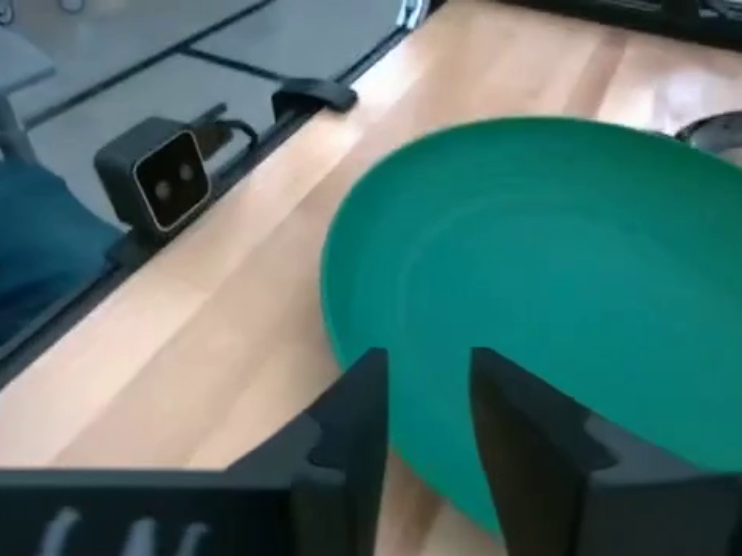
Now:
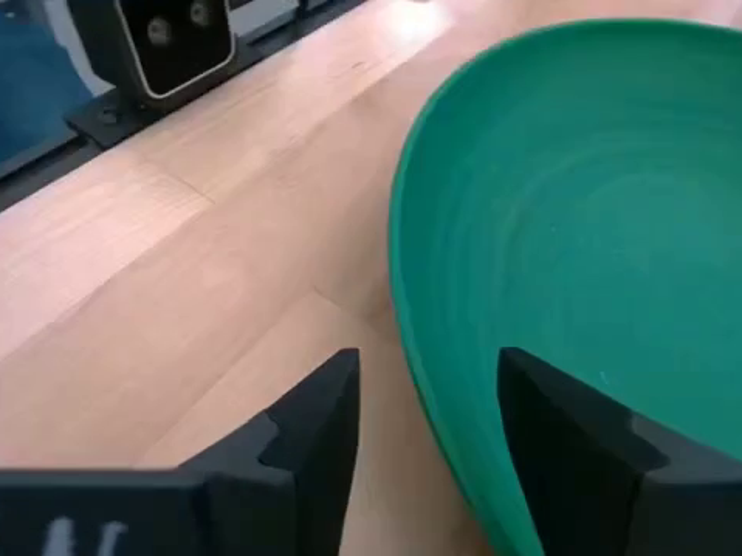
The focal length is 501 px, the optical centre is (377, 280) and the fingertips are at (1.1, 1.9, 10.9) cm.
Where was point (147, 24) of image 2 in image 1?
[155, 185]
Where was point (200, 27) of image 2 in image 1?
[187, 180]
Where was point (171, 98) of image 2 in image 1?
[174, 229]
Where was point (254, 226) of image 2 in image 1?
[241, 304]
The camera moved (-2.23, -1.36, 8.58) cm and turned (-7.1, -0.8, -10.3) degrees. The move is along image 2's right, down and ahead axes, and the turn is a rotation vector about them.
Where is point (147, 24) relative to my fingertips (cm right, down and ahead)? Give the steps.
Match in image 1: (155, 185)
Lens distortion: small
With the camera's turn undone = (155, 185) rotated by (7.1, 0.8, 10.3) degrees = (182, 81)
Disparity in y = 81 − 24 = 57 px
Pixels from centre = 81 − 280 = -199 px
Depth = (focal length × move down − pixels from centre × move ahead) / disparity = (501 × (-1.36) − (-199) × 8.58) / 57 = (-681.36 − (-1707.42)) / 57 = 1026.06 / 57 = 18.0 cm
Right of the camera ≈ -8.4 cm
Down from the camera ≈ -9.3 cm
From the fingertips = (right, down, depth) − fingertips = (-8.4, -9.3, 18.0) − (1.1, 1.9, 10.9) = (-9.5, -11.2, 7.1) cm
If I closed now, would that point be between the fingertips? no
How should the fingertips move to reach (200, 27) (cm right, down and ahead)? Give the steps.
Match in image 1: (187, 180)
Lens distortion: small
With the camera's turn undone = (187, 180) rotated by (7.1, 0.8, 10.3) degrees = (215, 81)
Disparity in y = 81 − 27 = 54 px
Pixels from centre = 81 − 280 = -199 px
Depth = (focal length × move down − pixels from centre × move ahead) / disparity = (501 × (-1.36) − (-199) × 8.58) / 54 = (-681.36 − (-1707.42)) / 54 = 1026.06 / 54 = 19.0 cm
Right of the camera = (x − centre x) × depth / focal length = (200 − 377) × 19.0 / 501 = -6.7 cm
Down from the camera = (y − centre y) × depth / focal length = (27 − 280) × 19.0 / 501 = -9.6 cm
From the fingertips = (right, down, depth) − fingertips = (-6.7, -9.6, 19.0) − (1.1, 1.9, 10.9) = (-7.8, -11.5, 8.1) cm
If I closed now, would that point be between the fingertips? no
